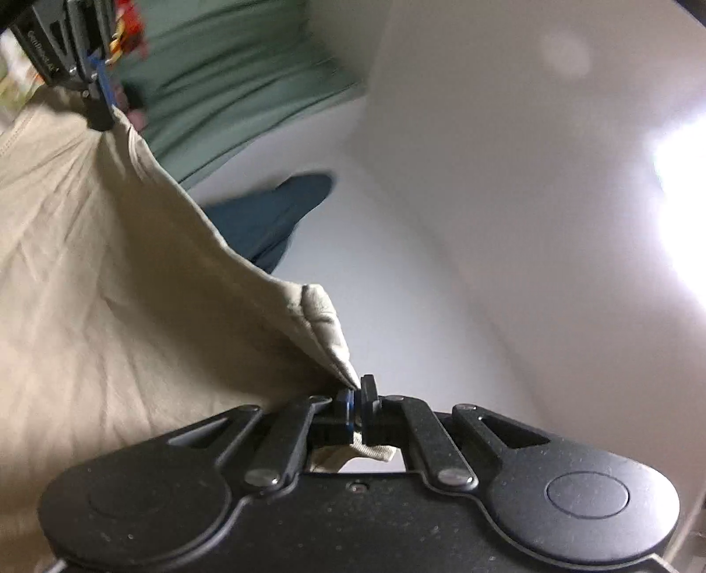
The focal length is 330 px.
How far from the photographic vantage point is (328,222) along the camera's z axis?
5.682ft

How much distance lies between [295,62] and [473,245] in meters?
1.323

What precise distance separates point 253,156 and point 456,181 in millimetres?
1004

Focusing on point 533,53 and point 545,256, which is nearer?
point 533,53

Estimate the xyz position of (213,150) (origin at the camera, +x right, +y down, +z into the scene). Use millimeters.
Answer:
(-631, -668, 1192)

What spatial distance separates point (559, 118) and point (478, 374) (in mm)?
1410

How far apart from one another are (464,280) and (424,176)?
2.043 feet

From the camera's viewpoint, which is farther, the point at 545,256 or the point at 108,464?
the point at 545,256

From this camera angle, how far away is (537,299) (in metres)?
1.402

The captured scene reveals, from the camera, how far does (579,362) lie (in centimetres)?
135.3

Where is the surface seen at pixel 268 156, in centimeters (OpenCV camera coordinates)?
(-48.2, -78.1, 152.9)

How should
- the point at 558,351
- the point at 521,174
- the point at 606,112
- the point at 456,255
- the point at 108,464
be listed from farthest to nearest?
the point at 456,255 → the point at 558,351 → the point at 521,174 → the point at 606,112 → the point at 108,464

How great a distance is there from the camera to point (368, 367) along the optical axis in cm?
168.9

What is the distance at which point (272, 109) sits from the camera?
125.4 centimetres

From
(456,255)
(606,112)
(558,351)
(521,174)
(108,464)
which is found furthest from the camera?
(456,255)

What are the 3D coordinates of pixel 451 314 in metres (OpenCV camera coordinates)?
(0.508, 0.040, 1.799)

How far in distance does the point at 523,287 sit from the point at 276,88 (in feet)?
4.955

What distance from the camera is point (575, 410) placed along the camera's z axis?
1.526m

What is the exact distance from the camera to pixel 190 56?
1.078 metres

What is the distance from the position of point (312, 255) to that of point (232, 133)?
2.472ft

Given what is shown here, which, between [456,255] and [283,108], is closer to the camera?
[283,108]

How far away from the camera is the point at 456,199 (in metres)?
1.472

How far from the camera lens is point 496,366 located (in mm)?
1813
